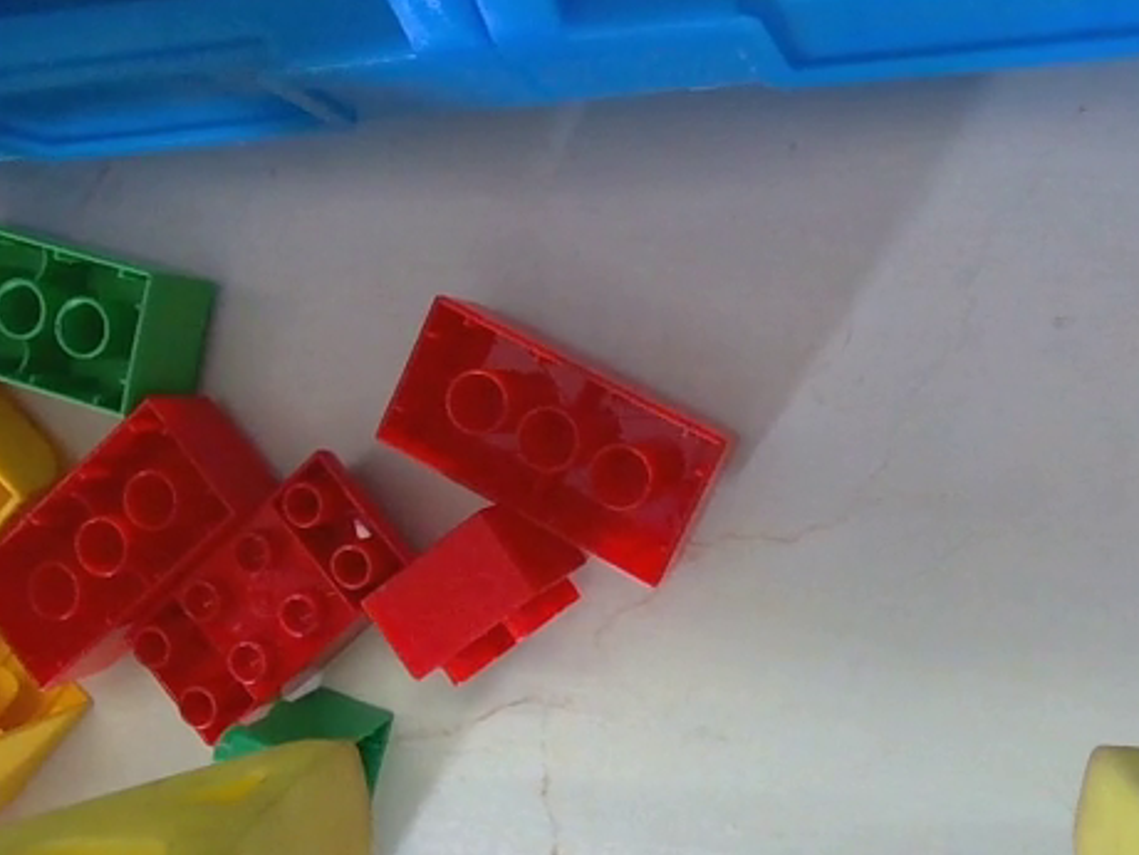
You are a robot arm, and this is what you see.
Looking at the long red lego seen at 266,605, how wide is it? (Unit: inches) About 1.3 in.
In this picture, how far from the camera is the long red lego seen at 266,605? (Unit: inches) About 7.9 in.
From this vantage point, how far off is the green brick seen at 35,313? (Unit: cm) About 21.1 cm.
